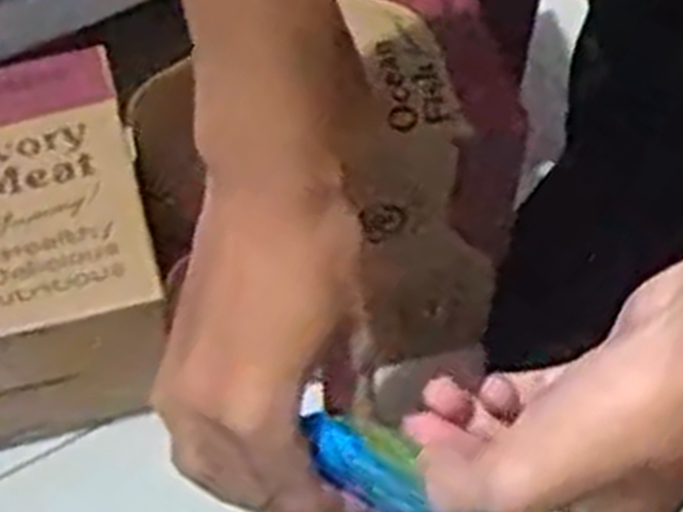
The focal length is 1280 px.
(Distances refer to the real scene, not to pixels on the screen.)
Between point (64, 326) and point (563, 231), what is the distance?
0.269m

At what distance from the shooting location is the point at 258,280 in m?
0.432

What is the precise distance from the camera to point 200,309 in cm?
44.5

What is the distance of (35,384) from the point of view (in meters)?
0.577

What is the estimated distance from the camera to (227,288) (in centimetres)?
43.6

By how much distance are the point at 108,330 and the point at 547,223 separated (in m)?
0.243

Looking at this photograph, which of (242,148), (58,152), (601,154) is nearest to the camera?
(242,148)

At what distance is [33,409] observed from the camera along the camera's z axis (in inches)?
23.31

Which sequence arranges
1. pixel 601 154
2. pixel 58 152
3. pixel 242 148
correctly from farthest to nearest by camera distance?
pixel 601 154, pixel 58 152, pixel 242 148

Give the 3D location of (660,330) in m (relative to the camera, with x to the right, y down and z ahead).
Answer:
(0.087, 0.020, 0.354)

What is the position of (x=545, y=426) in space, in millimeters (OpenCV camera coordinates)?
(58, 49, 371)

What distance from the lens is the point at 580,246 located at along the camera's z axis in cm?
67.8

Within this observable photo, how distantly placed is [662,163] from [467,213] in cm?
15.5

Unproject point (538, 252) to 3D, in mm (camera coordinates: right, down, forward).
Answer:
(103, -2, 678)

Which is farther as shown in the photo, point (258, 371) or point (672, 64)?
point (672, 64)

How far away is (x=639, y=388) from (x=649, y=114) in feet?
1.060

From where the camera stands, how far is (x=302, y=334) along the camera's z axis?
438mm

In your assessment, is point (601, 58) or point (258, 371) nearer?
point (258, 371)

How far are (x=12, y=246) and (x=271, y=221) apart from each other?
0.189 meters

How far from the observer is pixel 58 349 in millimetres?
564

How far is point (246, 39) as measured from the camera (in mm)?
380

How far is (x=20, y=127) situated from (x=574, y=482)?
0.350 metres
